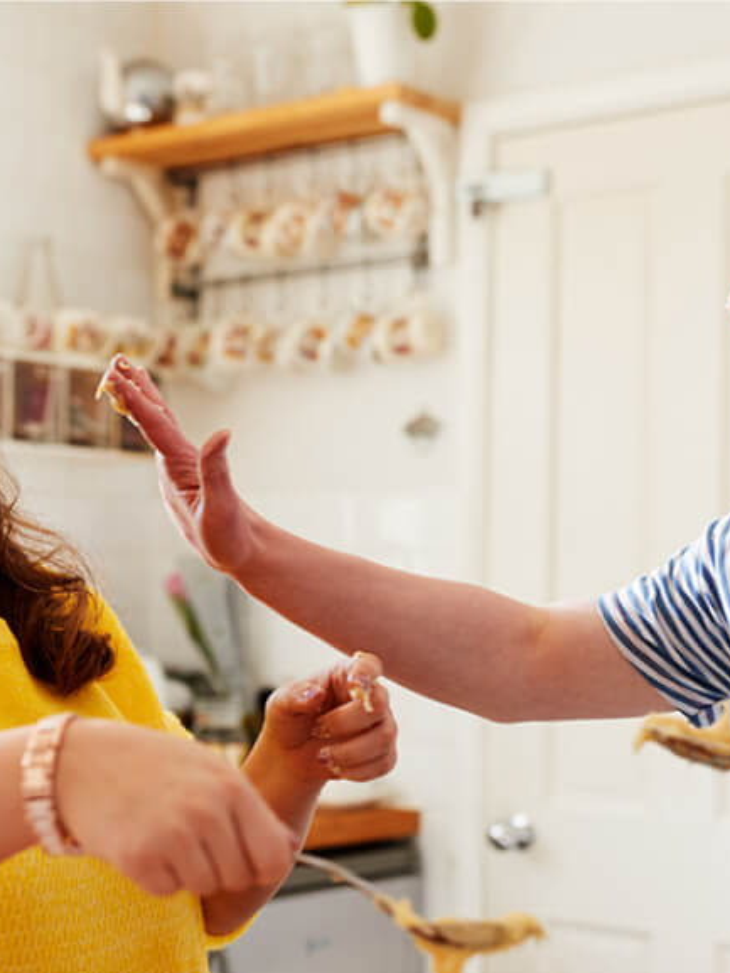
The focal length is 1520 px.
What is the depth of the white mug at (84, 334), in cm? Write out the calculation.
Opposite edges: (54, 334), (107, 334)
Actual size ≈ 12.0 cm
Size in the image = 107 − 54 = 53 px
Depth = focal length × actual size / size in the image = 1520 × 12.0 / 53 = 344.2 cm
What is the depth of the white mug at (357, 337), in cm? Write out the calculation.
Opposite edges: (364, 310), (338, 365)
Actual size ≈ 13.5 cm
Size in the image = √((364 − 338)² + (365 − 310)²) = 61 px
Depth = focal length × actual size / size in the image = 1520 × 13.5 / 61 = 336.4 cm
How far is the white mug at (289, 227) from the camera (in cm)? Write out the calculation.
Opposite edges: (286, 201), (286, 260)
Actual size ≈ 13.1 cm
Size in the image = 260 − 201 = 59 px
Depth = focal length × actual size / size in the image = 1520 × 13.1 / 59 = 337.5 cm
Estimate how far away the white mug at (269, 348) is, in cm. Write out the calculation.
Opposite edges: (274, 324), (264, 366)
Actual size ≈ 10.1 cm
Size in the image = √((274 − 264)² + (366 − 324)²) = 43 px
Depth = focal length × actual size / size in the image = 1520 × 10.1 / 43 = 357.0 cm
